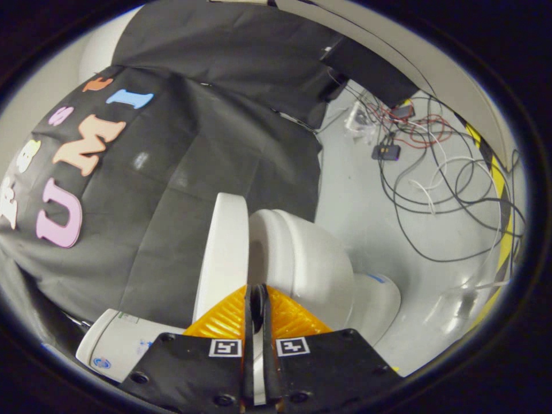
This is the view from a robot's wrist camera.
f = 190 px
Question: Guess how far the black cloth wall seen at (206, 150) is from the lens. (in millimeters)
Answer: 754 millimetres

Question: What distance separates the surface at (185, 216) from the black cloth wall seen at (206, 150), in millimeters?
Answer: 351 millimetres

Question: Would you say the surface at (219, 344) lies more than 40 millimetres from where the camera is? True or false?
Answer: true

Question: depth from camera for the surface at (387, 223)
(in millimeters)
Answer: 468 millimetres

